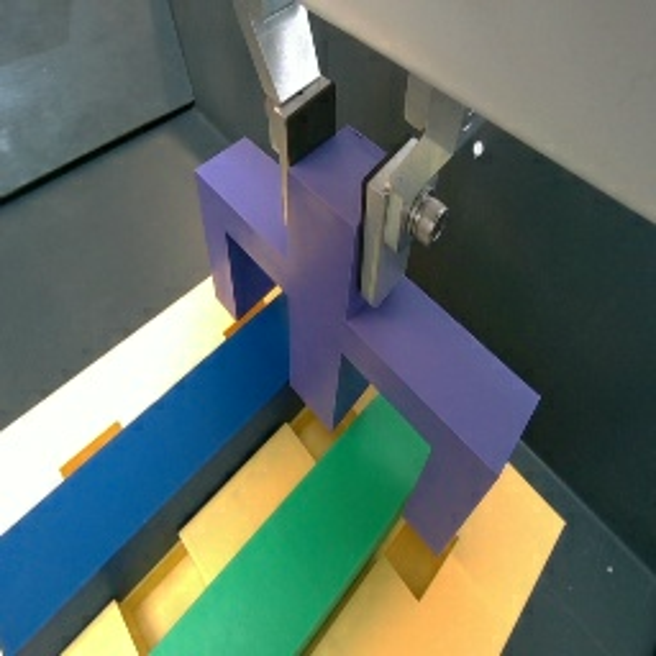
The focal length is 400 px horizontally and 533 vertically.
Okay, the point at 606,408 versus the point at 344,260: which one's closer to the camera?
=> the point at 344,260
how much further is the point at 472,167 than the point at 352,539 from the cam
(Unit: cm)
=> 9.1 cm
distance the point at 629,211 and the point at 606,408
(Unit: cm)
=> 9.2 cm
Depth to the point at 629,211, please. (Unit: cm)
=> 21.2 cm
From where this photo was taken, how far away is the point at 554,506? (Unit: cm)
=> 26.8 cm
